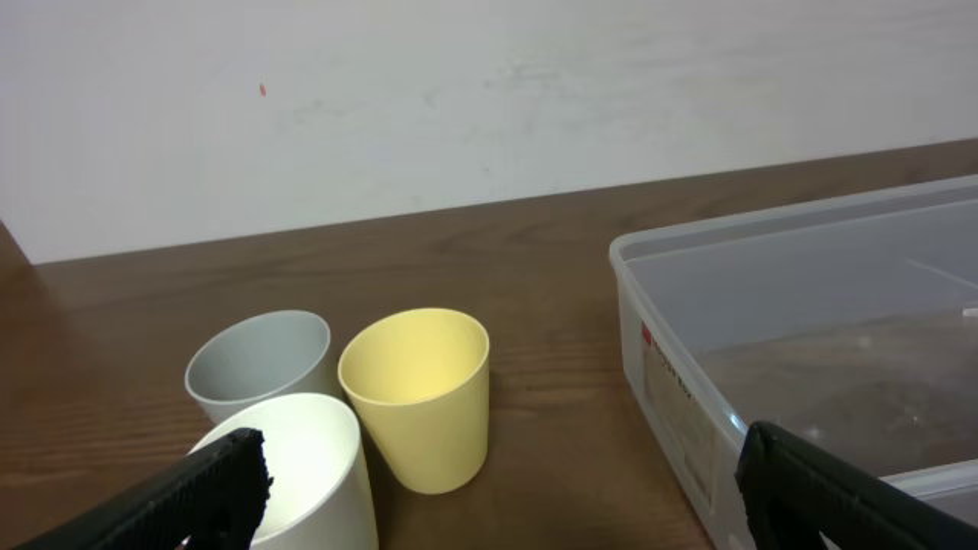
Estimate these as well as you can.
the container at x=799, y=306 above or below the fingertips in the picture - above
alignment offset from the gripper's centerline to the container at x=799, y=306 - right by 21.8 centimeters, down by 9.9 centimeters
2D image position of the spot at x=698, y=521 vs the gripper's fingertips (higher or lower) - lower
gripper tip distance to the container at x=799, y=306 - 33.7 centimeters
